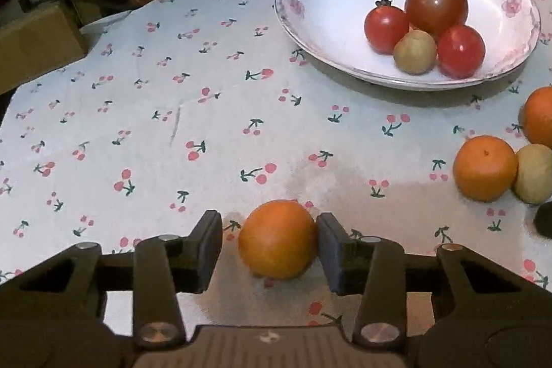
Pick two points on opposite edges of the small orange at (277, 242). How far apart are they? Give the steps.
Actual size ≈ 3.2 cm
Opposite edges: (277, 200), (277, 279)
Apparent size = 279 − 200 = 79 px
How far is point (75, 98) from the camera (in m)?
0.26
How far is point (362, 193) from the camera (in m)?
0.17
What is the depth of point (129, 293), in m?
0.16
